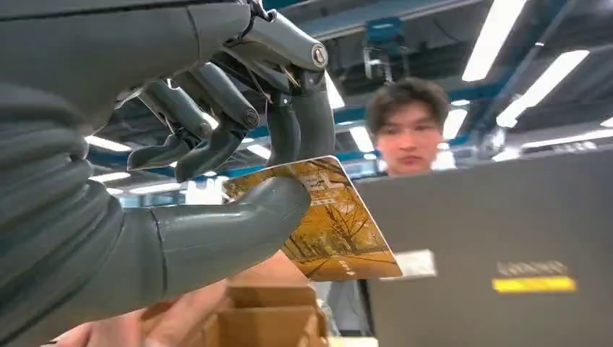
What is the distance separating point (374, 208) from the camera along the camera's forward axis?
0.38 meters
